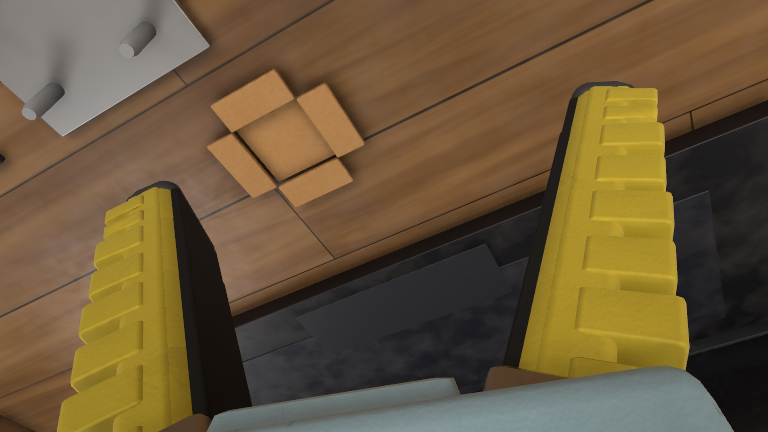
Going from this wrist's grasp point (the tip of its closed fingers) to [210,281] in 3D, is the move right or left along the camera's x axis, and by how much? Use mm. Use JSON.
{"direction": "left", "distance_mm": 40}

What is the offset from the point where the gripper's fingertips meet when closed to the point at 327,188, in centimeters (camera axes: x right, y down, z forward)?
(-6.2, -2.1, 41.9)

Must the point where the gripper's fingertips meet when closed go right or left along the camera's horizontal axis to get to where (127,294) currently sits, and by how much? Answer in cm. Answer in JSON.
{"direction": "left", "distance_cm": 4.8}

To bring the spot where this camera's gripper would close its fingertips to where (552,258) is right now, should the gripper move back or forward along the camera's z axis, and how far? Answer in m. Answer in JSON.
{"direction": "back", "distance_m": 0.062}

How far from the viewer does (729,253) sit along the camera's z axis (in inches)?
24.45

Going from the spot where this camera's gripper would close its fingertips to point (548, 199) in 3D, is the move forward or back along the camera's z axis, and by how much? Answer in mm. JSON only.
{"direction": "back", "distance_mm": 47}

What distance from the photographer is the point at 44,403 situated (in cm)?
85.4

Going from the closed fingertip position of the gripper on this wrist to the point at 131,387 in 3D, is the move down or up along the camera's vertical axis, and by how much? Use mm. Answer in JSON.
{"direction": "down", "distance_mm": 38}

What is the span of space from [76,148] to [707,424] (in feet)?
2.02

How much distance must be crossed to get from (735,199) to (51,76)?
740mm

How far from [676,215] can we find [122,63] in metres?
0.62

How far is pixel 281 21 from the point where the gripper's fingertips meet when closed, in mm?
367

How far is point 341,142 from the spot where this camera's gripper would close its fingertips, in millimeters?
390

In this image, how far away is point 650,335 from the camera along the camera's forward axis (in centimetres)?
6.2

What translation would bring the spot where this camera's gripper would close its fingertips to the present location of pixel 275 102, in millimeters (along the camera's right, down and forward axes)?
(-106, -103, 350)

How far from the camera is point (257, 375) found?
76.2 centimetres

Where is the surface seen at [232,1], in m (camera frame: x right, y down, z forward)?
(-0.136, -0.193, 0.440)

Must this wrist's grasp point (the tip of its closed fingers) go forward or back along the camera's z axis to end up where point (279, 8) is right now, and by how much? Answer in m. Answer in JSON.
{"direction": "forward", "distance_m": 0.305}

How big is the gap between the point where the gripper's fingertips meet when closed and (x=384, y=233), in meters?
0.48

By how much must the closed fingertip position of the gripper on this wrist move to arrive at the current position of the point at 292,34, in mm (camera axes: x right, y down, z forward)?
(-83, -160, 320)
